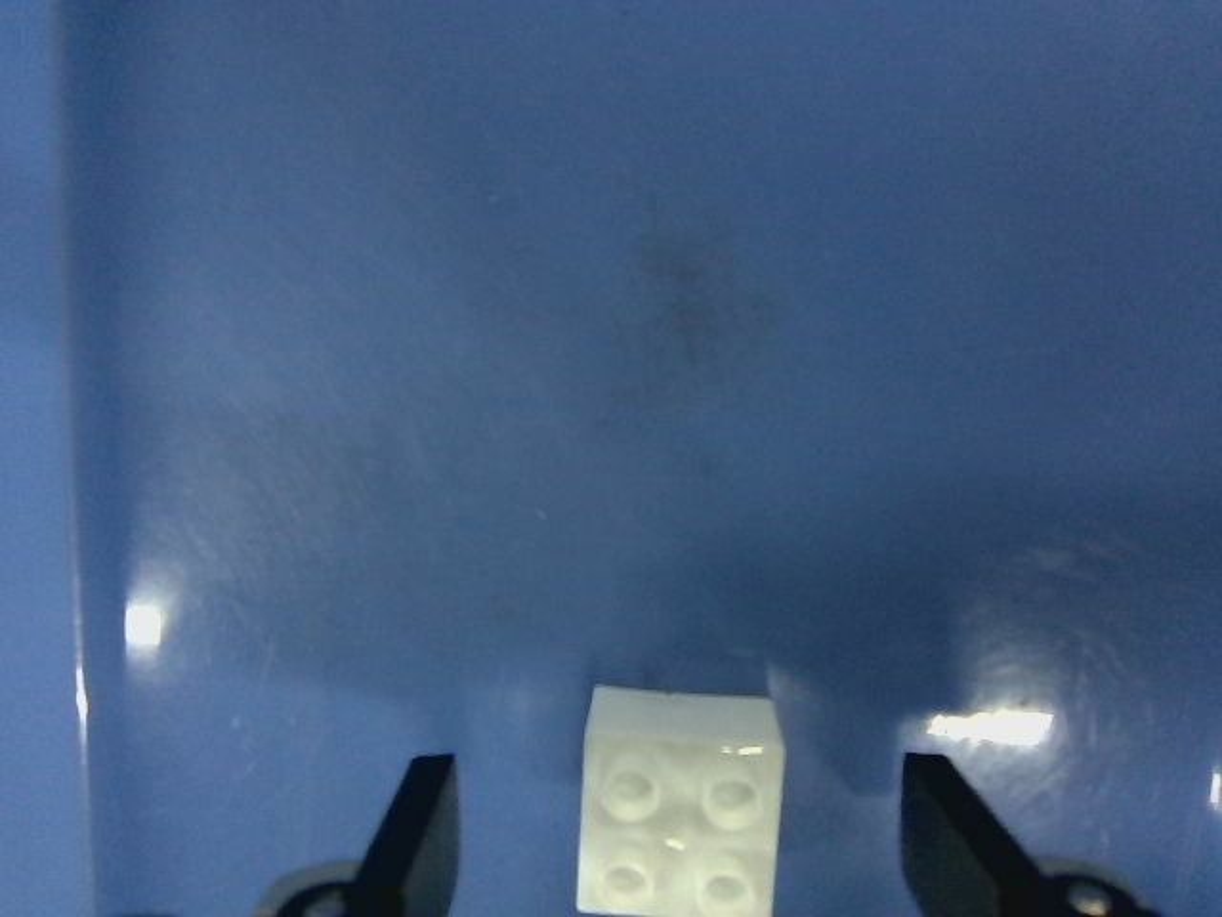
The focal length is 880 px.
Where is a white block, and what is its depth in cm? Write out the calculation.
Location: (684, 768)
Endpoints: (582, 799), (777, 812)
Apparent size = √((777 - 582)² + (812 - 799)²) = 195 px
Physical size ≈ 3.2 cm
Depth = focal length · physical size / apparent size = 880 · 3.2 / 195 = 14.4 cm
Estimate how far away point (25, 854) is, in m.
0.158
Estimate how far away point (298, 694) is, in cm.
16.9
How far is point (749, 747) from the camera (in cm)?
14.2
